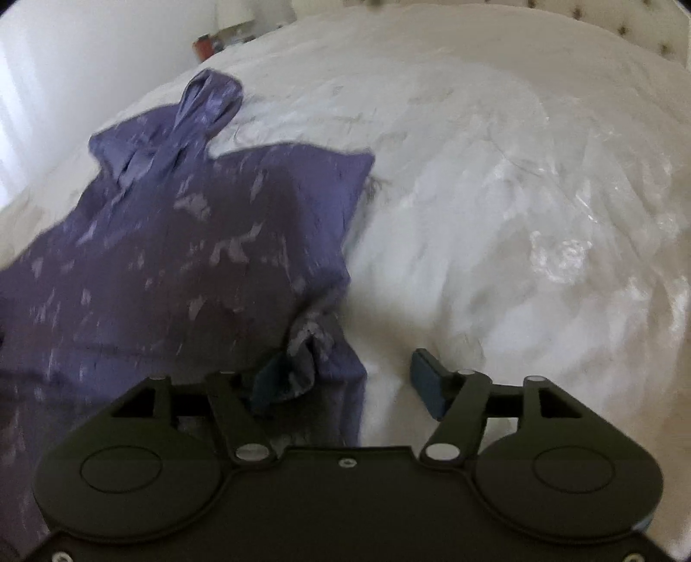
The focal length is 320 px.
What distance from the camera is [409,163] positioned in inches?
8.62

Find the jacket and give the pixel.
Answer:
[172, 241]

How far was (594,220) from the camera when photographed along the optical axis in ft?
0.522

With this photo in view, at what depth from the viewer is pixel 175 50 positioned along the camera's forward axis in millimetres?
1035

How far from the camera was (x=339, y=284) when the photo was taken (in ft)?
0.495

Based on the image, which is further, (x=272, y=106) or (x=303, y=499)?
(x=272, y=106)

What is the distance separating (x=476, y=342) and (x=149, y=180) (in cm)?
31.6

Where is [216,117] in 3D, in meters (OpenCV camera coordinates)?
(-0.154, -0.197, 0.304)

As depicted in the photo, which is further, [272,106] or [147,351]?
[272,106]

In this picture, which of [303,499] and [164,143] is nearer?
[303,499]

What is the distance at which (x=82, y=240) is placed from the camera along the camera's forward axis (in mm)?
228

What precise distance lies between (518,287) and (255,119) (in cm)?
32.8

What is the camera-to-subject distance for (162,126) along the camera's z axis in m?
0.319

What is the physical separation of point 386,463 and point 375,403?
7.0 cm

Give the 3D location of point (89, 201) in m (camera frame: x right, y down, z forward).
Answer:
(-0.297, -0.101, 0.262)

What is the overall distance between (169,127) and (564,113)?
453 mm

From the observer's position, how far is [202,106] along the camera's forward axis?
0.945 ft

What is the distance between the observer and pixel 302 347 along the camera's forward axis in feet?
0.404
